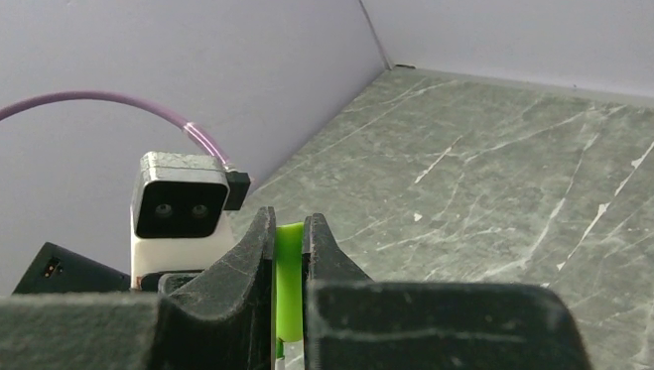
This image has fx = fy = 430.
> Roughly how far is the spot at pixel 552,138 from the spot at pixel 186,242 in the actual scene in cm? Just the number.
50.7
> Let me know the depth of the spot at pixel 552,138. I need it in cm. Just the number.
56.7
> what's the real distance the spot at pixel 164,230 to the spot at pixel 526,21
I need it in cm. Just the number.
58.5
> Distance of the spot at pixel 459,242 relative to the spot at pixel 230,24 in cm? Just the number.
49.7
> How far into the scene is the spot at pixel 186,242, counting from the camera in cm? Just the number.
23.4
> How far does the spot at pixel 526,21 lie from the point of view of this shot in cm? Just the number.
60.3
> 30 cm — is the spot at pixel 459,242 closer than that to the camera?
No.
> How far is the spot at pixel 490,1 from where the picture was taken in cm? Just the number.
62.1
